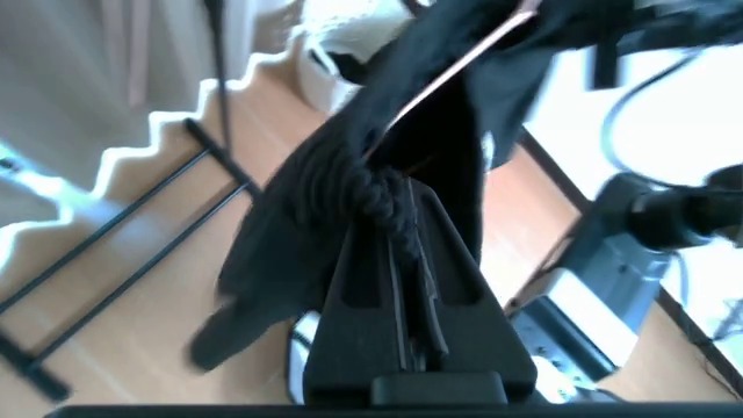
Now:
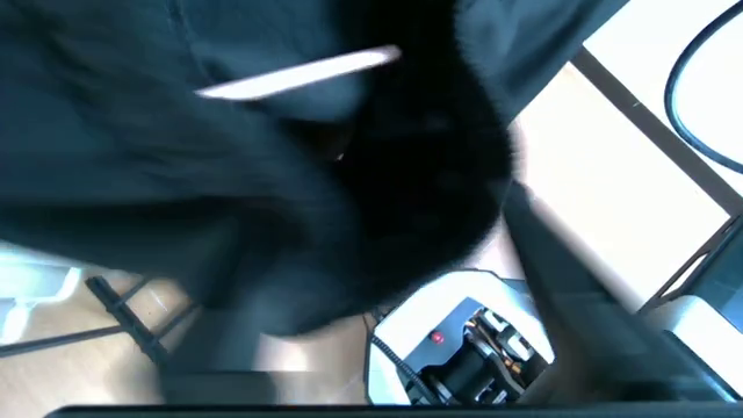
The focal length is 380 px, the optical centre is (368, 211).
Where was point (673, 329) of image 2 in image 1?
[549, 293]
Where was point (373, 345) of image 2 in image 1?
[293, 341]
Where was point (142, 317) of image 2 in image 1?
[16, 335]
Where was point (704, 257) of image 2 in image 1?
[569, 239]
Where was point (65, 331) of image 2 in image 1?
out of view
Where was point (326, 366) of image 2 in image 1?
[243, 368]
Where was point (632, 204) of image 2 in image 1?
[513, 205]
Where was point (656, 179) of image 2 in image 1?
[531, 184]
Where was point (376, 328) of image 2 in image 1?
[298, 323]
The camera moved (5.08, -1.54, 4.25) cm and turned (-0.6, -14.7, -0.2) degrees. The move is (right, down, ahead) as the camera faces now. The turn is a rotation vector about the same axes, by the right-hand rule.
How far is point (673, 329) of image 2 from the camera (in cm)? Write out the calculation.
In image 1: (549, 293)
Lens distortion: small
Without the rotation = (549, 293) rotated by (0.6, 14.7, 0.2) degrees = (688, 304)
Shift in y = 304 - 329 = -25 px
Pixels from centre = 304 - 211 = 93 px
Depth = (focal length · move down - pixels from centre · move ahead) / shift = (380 · (-1.54) - 93 · 4.25) / (-25) = (-585.2 - 395.25) / (-25) = -980.45 / (-25) = 39.2 cm
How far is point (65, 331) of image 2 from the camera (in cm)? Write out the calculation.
In image 1: out of view, so can't triangulate
Estimated depth ≈ 116.4 cm
